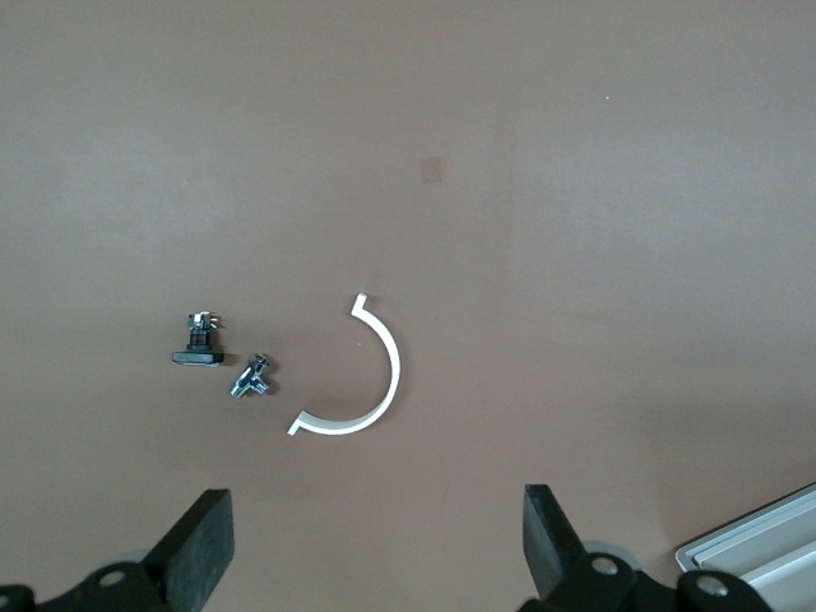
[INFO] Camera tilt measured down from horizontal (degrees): 83
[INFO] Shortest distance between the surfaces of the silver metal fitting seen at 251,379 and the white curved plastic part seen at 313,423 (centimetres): 5
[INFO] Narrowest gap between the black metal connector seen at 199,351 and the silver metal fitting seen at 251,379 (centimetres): 3
